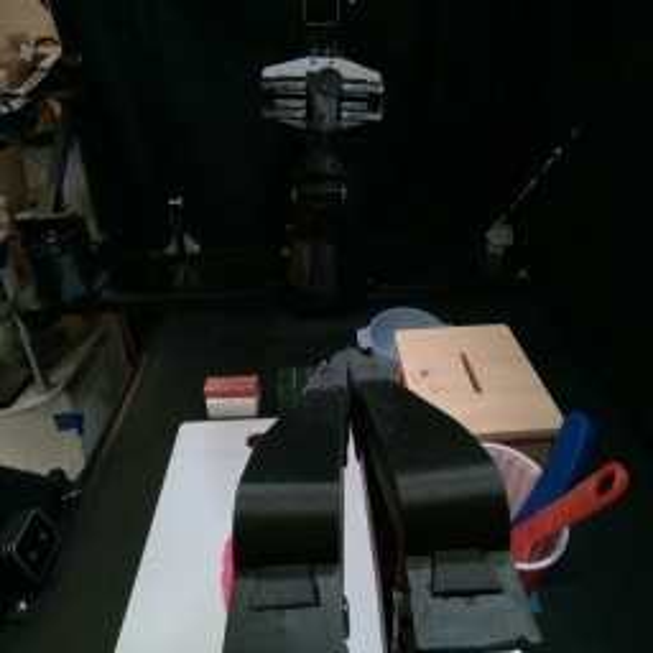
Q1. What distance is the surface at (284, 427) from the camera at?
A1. 0.093 meters

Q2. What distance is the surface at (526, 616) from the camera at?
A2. 0.066 meters

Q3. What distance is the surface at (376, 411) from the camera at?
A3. 0.099 meters

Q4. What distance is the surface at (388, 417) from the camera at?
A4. 0.096 meters

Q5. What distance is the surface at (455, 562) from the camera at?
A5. 0.072 meters

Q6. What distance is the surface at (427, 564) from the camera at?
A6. 0.072 meters

